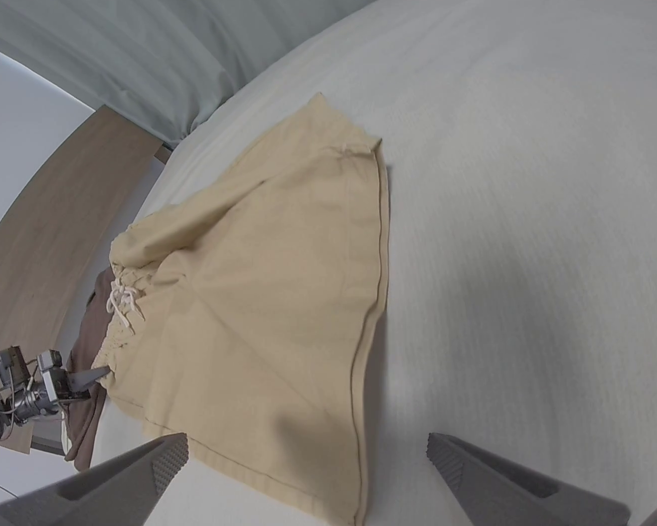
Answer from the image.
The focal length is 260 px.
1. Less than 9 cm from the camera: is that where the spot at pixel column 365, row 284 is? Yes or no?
No.
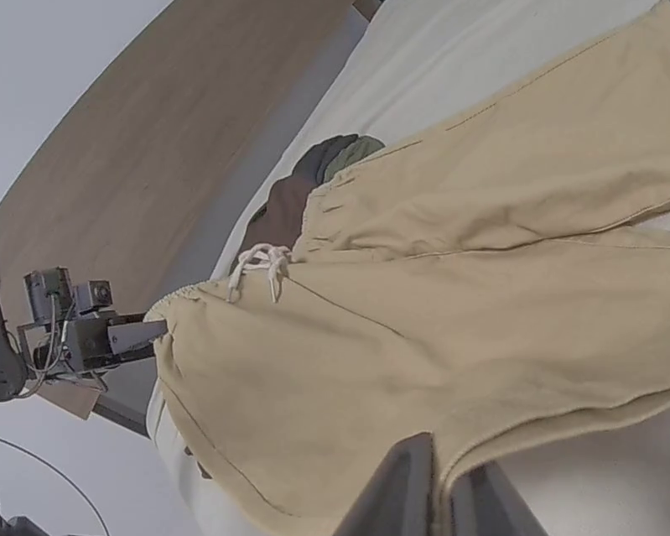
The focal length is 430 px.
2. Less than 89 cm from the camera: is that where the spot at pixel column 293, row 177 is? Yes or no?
Yes.
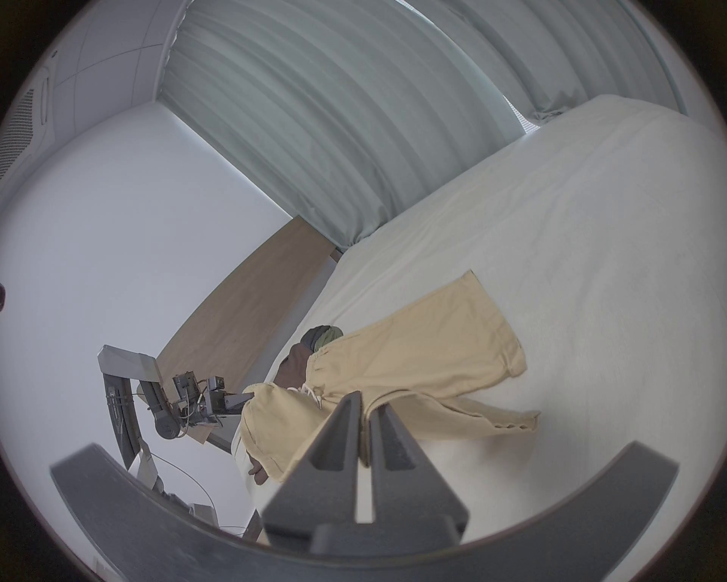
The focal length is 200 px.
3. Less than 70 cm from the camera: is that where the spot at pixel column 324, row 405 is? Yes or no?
Yes.
